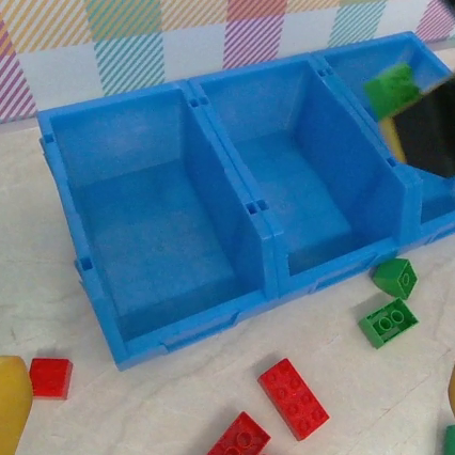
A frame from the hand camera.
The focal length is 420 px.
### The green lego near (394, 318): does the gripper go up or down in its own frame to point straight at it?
Down.

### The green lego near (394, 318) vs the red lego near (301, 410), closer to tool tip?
The red lego.

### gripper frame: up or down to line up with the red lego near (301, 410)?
Down.

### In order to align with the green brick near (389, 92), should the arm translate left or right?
Right.

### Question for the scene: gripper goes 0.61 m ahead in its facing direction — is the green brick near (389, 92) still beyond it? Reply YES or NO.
NO.

